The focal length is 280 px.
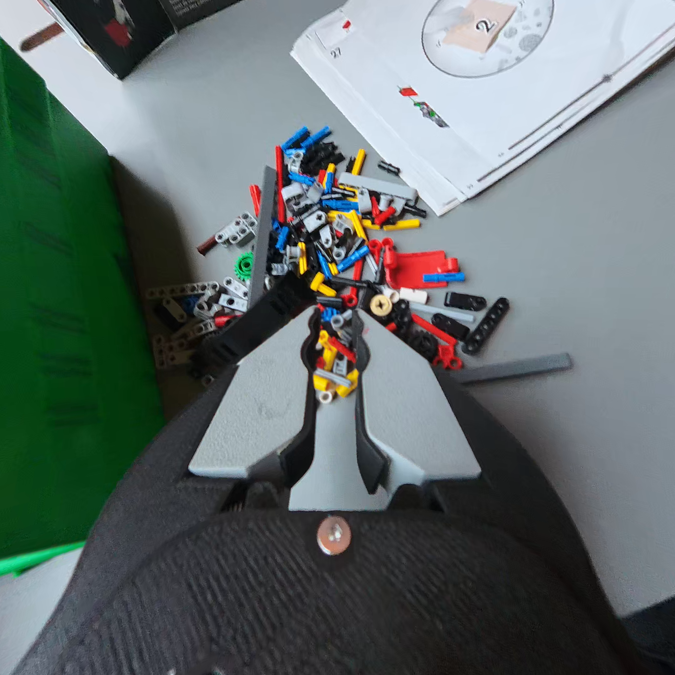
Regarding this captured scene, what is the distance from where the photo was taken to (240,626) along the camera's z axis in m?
0.04

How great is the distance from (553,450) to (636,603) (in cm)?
7.6

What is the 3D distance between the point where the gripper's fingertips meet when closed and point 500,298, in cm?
9.9

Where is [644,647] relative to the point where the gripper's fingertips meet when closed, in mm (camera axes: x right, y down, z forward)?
(245, 262, 73)

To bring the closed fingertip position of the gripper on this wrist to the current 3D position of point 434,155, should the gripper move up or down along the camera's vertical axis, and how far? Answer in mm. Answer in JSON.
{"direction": "up", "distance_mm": 111}

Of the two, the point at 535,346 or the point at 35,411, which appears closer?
the point at 35,411

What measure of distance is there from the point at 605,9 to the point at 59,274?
36.3 cm

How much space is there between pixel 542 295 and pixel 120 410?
0.25m

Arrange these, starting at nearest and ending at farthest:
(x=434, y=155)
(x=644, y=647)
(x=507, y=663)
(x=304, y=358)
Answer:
(x=507, y=663) < (x=304, y=358) < (x=434, y=155) < (x=644, y=647)

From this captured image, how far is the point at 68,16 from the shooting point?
209 millimetres

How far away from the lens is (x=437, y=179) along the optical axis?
19.2 cm

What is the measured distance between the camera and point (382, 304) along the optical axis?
7.06 inches

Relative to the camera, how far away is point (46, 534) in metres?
0.10

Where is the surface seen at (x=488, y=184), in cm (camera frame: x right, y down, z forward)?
(9.8, -10.0, 18.4)

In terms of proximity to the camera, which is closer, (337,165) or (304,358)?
(304,358)

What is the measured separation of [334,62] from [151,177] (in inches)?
6.76

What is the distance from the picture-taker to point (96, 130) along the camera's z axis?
0.25 meters

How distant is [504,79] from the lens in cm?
19.5

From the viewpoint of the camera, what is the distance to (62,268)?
0.494ft

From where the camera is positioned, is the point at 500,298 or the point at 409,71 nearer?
the point at 500,298

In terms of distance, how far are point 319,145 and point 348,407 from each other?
189 millimetres

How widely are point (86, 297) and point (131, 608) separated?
0.568ft

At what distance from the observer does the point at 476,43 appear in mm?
202

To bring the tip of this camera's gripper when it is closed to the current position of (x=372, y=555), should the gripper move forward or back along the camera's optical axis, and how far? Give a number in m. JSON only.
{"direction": "back", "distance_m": 0.105}

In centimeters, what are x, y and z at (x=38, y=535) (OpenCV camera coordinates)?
(-10.5, 6.9, 9.9)

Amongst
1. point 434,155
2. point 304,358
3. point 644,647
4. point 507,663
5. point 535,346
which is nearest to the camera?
point 507,663

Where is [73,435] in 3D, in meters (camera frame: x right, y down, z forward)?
(-0.116, 0.043, 0.125)
